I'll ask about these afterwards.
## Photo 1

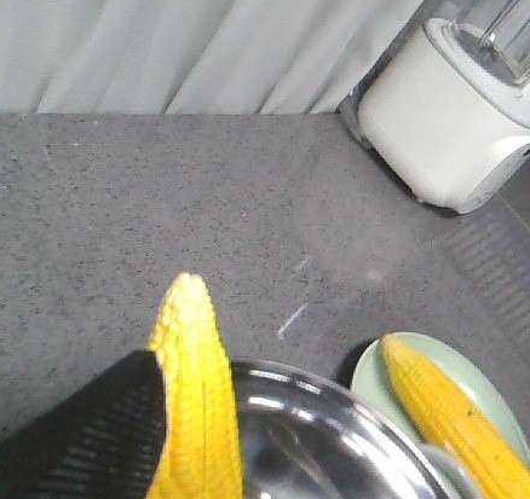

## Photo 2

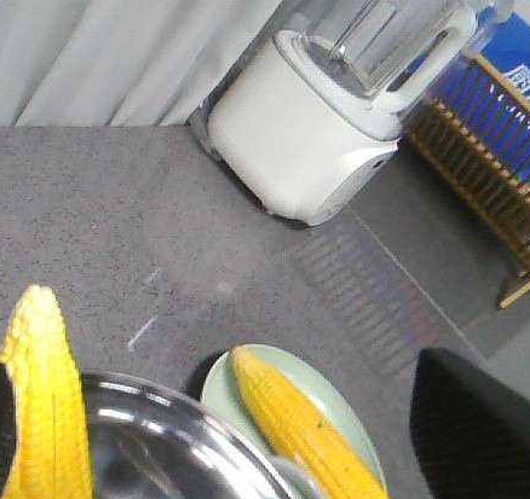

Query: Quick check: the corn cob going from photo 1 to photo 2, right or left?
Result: left
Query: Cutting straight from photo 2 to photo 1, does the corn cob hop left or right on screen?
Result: right
